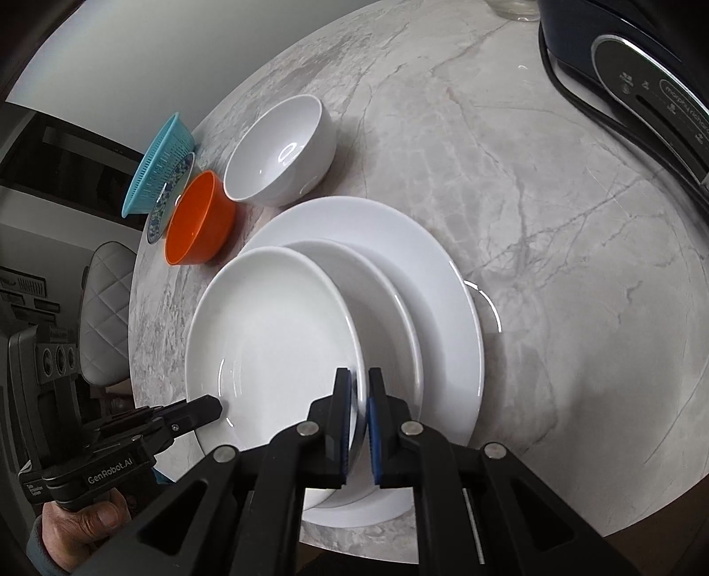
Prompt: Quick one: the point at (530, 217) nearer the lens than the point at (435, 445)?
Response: no

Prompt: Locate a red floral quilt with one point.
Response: I don't see the red floral quilt anywhere in the frame.

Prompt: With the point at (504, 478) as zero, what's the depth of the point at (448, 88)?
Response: Depth-wise, the point at (448, 88) exceeds the point at (504, 478) by 11.4 centimetres.

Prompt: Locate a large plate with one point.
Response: (443, 283)

